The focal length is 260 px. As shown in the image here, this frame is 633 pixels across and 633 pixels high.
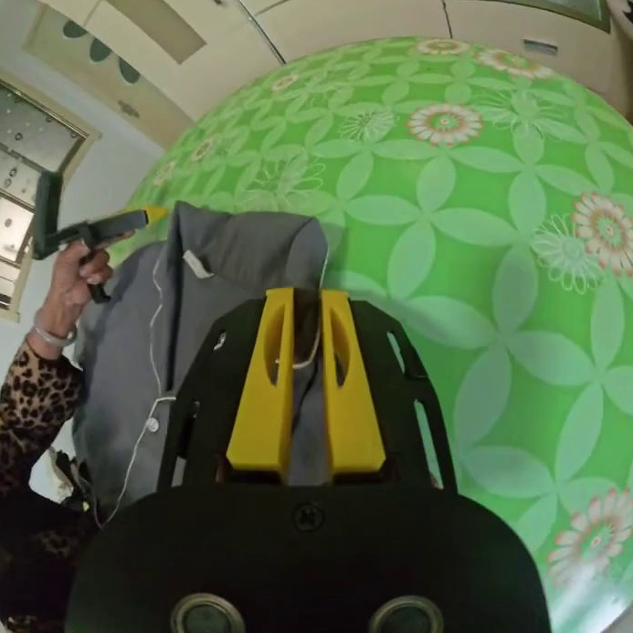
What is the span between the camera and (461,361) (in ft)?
0.51

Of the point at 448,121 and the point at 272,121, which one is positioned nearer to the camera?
the point at 448,121

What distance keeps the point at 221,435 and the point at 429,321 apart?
0.503 feet

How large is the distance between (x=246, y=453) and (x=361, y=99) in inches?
15.70

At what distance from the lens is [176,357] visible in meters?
0.28

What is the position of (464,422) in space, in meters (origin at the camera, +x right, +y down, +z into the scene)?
(0.096, 0.068, 0.142)

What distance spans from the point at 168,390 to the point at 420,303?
28.2cm

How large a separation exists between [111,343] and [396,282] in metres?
0.46

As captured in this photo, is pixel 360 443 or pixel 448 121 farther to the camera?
pixel 448 121

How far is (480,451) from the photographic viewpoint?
0.13 metres

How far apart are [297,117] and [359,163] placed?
174 millimetres

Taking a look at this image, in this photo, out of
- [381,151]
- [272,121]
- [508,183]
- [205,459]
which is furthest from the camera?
[272,121]

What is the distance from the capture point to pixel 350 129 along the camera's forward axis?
0.26m

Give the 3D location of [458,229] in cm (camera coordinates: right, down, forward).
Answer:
(11.1, -6.9, 17.8)

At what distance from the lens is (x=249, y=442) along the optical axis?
0.06m

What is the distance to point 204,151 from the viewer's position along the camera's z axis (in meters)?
0.42

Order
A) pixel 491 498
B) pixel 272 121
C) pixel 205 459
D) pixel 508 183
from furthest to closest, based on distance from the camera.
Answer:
pixel 272 121 > pixel 508 183 > pixel 491 498 > pixel 205 459

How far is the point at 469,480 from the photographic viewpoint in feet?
0.42

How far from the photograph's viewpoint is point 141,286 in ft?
1.19

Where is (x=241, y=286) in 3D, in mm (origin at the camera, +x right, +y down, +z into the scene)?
(-76, -31, 252)

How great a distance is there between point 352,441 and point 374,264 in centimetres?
16.0

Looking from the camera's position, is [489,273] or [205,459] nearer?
[205,459]

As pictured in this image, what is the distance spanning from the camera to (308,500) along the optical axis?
46mm
